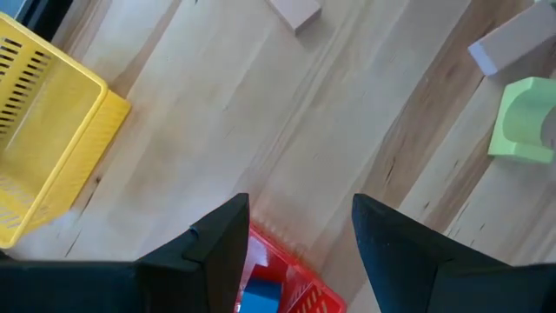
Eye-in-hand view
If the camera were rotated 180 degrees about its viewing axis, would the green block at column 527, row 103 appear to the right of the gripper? no
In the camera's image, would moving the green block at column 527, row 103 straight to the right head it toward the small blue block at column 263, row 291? no
